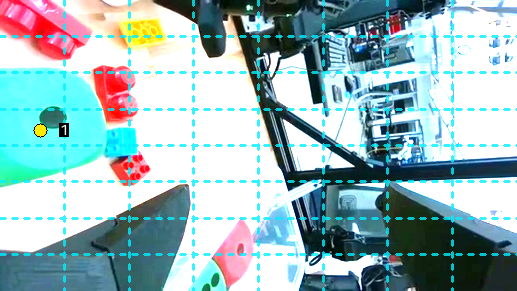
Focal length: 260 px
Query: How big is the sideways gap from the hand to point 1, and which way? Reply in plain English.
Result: Around 16.5 cm to the left.
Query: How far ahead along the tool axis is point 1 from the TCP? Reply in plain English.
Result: Point 1 is 7.8 cm ahead.
